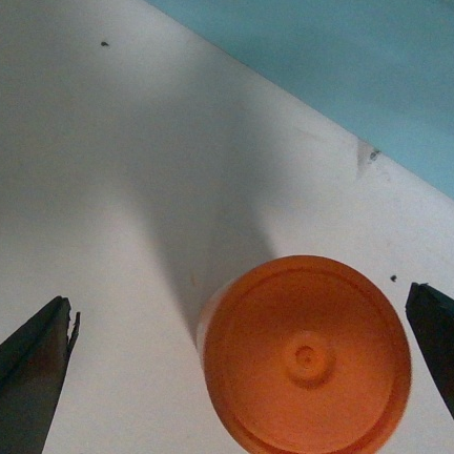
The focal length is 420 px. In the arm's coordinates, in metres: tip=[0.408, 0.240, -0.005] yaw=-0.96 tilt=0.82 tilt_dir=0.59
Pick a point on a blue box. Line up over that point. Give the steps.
Blue box: at (356, 34)
Where the gripper would land: (221, 300)
Gap right in the image: about 0.044 m
Gap up in the image: about 0.082 m
Image right, in the arm's axes = (cos(yaw), sin(yaw)) = (cos(-0.96), sin(-0.96)) = (0.574, -0.819)
Image up, in the arm's axes = (-sin(yaw), cos(yaw)) = (0.819, 0.574)
Move = gap right * image right + gap up * image up = 0.044 * (0.574, -0.819) + 0.082 * (0.819, 0.574) = (0.092, 0.011) m
New position = tip + move = (0.408, 0.240) + (0.092, 0.011) = (0.500, 0.251) m
Length of the move = sqrt(0.092^2 + 0.011^2) = 0.093 m
Lined up before moving (within 0.02 m)? 0.093 >= 0.02, so no
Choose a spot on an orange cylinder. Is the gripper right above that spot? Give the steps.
Orange cylinder: at (303, 354)
Where the gripper would land: (221, 300)
Gap right in the image: about 0.017 m
Gap up in the image: about -0.012 m
Image right, in the arm's axes = (cos(yaw), sin(yaw)) = (cos(-0.96), sin(-0.96)) = (0.574, -0.819)
Image up, in the arm's axes = (-sin(yaw), cos(yaw)) = (0.819, 0.574)
Move = gap right * image right + gap up * image up = 0.017 * (0.574, -0.819) + (-0.012) * (0.819, 0.574) = (0.000, -0.021) m
New position = tip + move = (0.408, 0.240) + (0.000, -0.021) = (0.408, 0.219) m
Length of the move = sqrt(0.000^2 + (-0.021)^2) = 0.021 m
Lined up (within 0.02 m)? 0.021 >= 0.02, so no
